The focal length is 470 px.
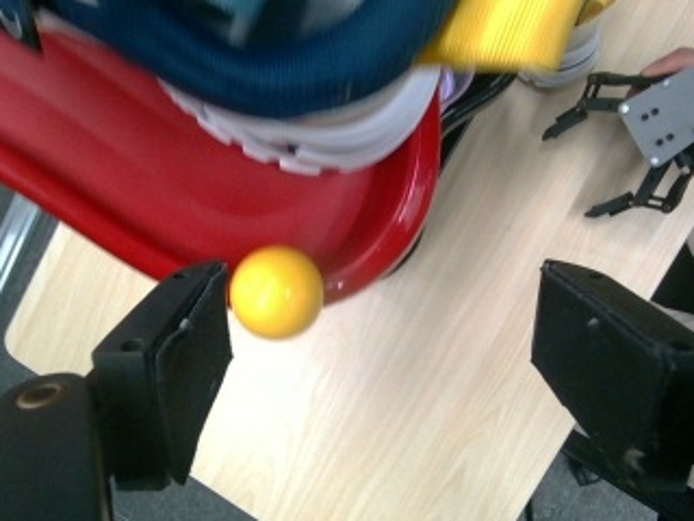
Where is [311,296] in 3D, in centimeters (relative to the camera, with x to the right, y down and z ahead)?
(-1.2, 1.2, 15.7)

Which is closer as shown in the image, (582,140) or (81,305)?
(582,140)

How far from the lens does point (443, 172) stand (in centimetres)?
48.6

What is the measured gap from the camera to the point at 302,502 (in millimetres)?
507

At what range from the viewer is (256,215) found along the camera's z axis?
0.18 meters

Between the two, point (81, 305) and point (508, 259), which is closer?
point (508, 259)

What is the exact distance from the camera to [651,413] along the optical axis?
0.07 meters

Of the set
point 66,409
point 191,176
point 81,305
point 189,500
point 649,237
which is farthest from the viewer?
point 189,500

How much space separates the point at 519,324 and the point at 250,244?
372 mm

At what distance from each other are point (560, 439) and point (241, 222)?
434mm

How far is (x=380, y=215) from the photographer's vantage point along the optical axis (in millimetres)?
178

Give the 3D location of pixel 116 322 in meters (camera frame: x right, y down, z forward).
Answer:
(-0.264, 0.071, 0.530)

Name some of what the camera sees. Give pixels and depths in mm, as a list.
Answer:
- yellow ball knob (276, 291): 151 mm

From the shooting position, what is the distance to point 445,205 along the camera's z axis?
0.49 metres

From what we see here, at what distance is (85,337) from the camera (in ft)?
1.75

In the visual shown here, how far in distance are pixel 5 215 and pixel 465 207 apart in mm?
1324

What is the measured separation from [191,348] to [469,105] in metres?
0.35

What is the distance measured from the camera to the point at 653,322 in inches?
2.90
